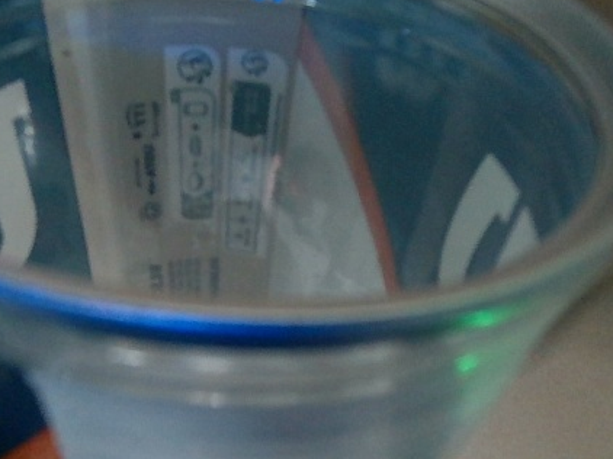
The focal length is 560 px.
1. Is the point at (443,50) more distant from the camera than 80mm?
yes
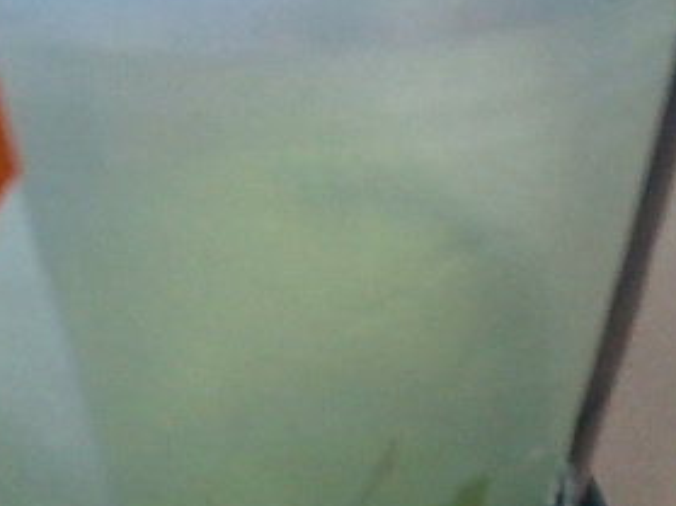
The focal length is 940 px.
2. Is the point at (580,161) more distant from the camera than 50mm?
yes
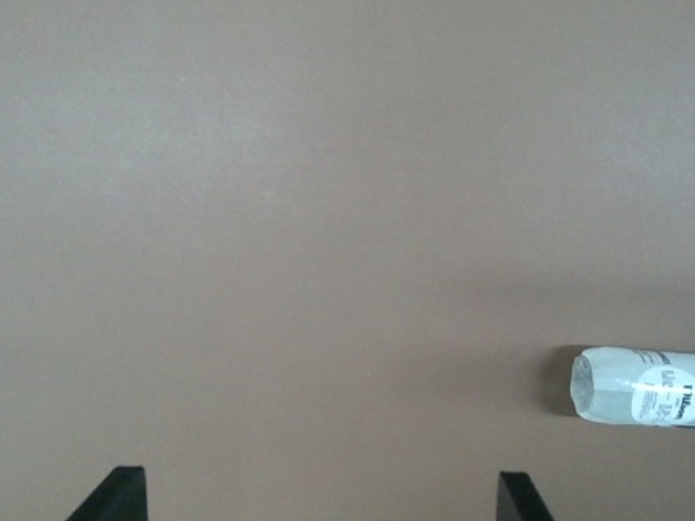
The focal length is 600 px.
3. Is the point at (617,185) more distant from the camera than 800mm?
no
